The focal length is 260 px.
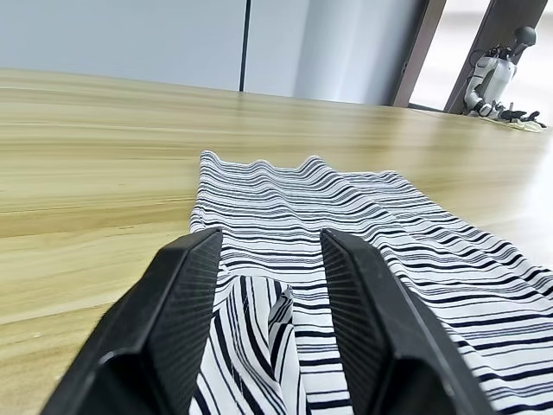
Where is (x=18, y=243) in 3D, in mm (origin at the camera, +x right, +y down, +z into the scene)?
(-171, 14, 170)

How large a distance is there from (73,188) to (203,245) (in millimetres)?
221

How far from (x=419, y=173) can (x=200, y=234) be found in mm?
443

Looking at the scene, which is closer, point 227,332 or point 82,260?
point 227,332

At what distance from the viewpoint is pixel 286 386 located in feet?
0.39

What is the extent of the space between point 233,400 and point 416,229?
243 mm

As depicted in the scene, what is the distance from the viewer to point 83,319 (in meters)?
0.14

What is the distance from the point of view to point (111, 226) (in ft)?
0.66

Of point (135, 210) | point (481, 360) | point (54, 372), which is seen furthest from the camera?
point (135, 210)

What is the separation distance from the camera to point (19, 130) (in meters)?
0.31

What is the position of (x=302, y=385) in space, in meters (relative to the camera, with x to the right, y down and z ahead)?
(0.011, 0.074, 0.119)

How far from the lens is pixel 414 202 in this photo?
1.075 ft

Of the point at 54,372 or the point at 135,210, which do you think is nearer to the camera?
the point at 54,372

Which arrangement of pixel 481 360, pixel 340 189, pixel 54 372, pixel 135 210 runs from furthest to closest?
pixel 340 189, pixel 135 210, pixel 481 360, pixel 54 372

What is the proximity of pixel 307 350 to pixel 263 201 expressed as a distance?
0.528 feet

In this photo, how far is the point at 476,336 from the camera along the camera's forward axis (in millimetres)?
167

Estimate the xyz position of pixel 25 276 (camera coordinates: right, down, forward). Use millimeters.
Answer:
(-147, 32, 151)

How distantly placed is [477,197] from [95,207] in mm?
474

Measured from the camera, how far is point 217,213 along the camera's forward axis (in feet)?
0.77

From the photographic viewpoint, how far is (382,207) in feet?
1.01

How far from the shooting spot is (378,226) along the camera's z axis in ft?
0.83

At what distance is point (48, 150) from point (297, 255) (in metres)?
0.29

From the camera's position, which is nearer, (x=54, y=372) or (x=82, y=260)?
(x=54, y=372)
